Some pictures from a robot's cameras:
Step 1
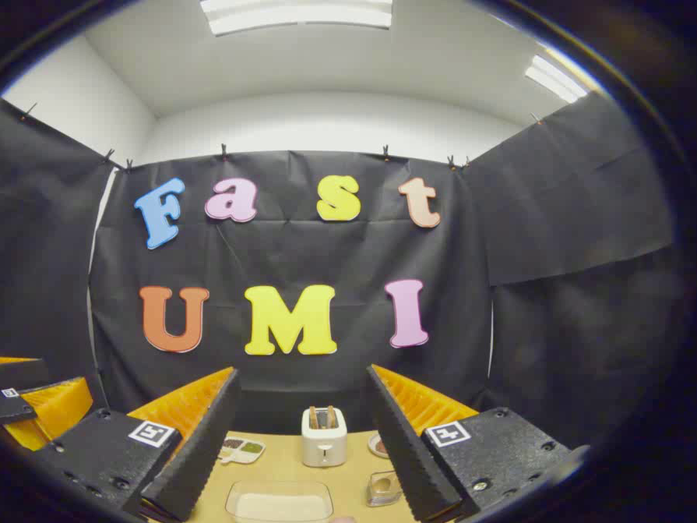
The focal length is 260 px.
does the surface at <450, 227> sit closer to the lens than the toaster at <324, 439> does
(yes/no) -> no
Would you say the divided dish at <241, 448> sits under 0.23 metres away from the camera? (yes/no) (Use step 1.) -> no
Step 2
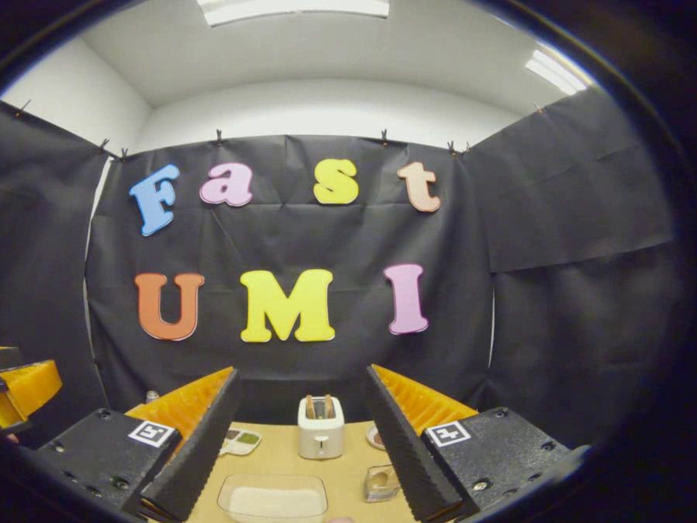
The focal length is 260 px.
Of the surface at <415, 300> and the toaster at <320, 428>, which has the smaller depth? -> the toaster at <320, 428>
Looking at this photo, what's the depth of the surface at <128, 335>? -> 0.650 metres
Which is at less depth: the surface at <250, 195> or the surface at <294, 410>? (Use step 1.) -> the surface at <294, 410>
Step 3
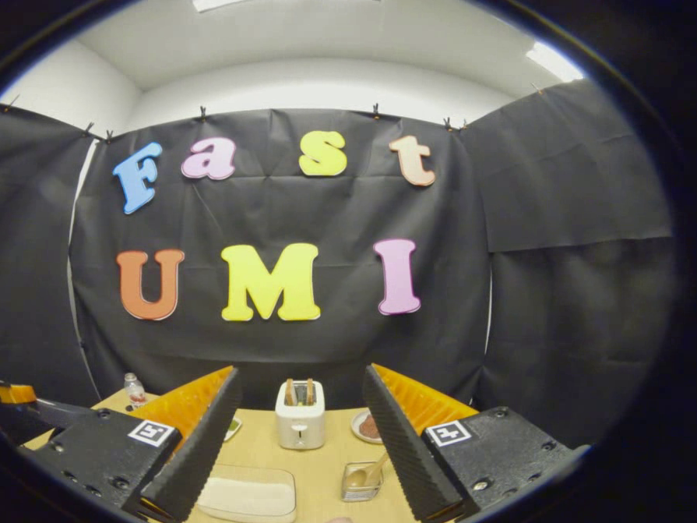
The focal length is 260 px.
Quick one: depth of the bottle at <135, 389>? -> 0.395 metres
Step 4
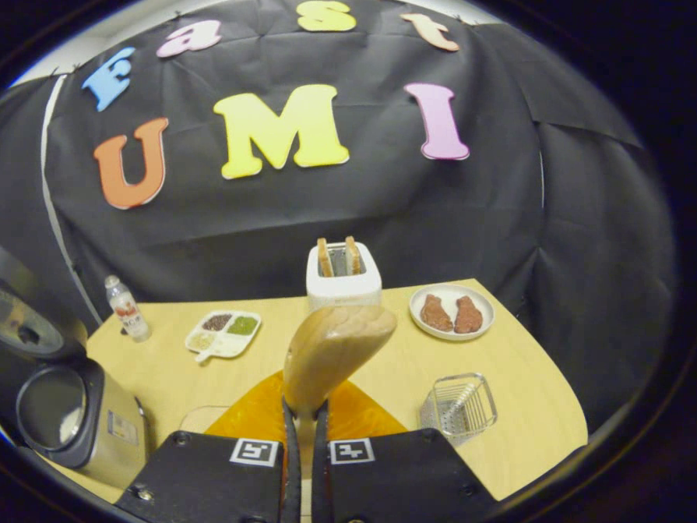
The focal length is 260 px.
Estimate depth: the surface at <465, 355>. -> 0.406 metres
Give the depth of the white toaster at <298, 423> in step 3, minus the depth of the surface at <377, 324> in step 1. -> -0.511 metres
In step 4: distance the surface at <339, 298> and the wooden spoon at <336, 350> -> 0.298 metres
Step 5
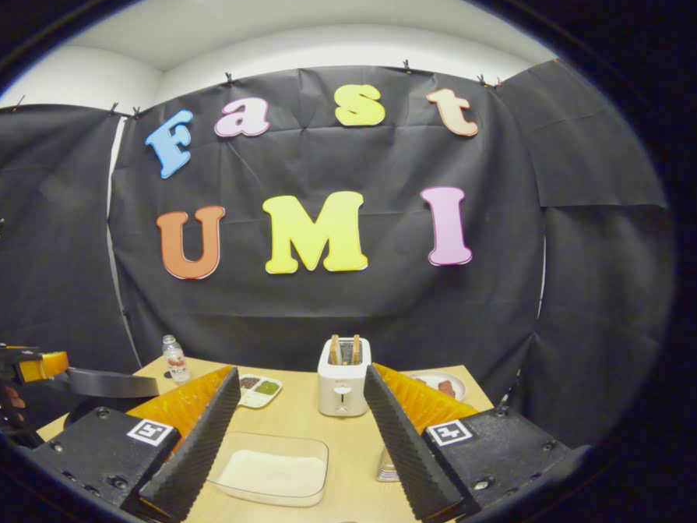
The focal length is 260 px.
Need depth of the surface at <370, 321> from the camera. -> 0.837 metres
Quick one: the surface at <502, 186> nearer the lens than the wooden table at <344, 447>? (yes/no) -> no
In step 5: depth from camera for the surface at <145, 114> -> 0.627 metres
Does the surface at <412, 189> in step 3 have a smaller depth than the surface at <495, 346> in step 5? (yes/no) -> no
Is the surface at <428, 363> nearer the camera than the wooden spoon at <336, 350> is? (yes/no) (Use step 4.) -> no
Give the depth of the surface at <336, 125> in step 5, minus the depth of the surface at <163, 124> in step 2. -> -0.267 metres
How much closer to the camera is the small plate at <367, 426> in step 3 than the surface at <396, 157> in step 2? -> 0.628 metres
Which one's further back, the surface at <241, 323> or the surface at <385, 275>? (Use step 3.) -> the surface at <385, 275>
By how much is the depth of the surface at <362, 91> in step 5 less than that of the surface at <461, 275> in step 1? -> 0.288 metres
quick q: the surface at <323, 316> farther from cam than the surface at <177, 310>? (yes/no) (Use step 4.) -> no
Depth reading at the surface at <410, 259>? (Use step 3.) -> 0.962 metres
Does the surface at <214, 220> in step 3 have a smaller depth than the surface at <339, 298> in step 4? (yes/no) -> no
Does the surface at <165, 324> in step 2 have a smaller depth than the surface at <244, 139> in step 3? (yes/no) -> yes
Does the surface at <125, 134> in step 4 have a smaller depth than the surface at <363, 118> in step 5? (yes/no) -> yes
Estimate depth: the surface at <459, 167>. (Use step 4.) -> 0.680 metres
